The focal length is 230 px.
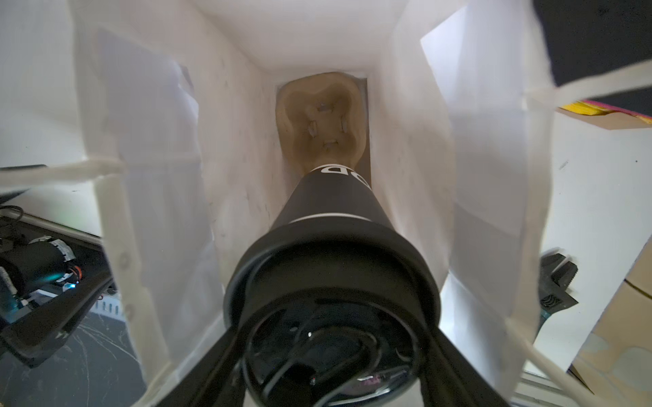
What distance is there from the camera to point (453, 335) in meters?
0.159

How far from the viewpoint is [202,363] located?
0.206 ft

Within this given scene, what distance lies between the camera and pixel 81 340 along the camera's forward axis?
40.1 cm

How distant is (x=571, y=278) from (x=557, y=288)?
2.4 centimetres

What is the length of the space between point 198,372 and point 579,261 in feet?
1.647

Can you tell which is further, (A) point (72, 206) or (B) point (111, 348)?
(B) point (111, 348)

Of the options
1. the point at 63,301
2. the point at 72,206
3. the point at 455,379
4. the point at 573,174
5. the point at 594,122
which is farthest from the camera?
the point at 72,206

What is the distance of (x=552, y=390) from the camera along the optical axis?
398 mm

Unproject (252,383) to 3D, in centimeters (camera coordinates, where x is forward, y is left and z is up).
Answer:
(7.2, 2.6, -5.5)

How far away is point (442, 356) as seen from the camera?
74mm

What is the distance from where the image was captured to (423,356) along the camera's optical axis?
2.97 inches

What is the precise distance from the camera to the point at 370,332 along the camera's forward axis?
0.070 meters

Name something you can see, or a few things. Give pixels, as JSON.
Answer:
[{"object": "takeout coffee", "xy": [335, 201]}, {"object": "pulp tray", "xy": [319, 113]}, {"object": "paper bag", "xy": [159, 169]}]

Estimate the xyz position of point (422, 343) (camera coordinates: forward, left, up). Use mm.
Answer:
(72, -28, -43)

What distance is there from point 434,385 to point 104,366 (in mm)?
598

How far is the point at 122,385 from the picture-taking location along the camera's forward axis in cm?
41.5

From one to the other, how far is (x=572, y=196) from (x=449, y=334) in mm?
321

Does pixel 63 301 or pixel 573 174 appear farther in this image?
pixel 573 174
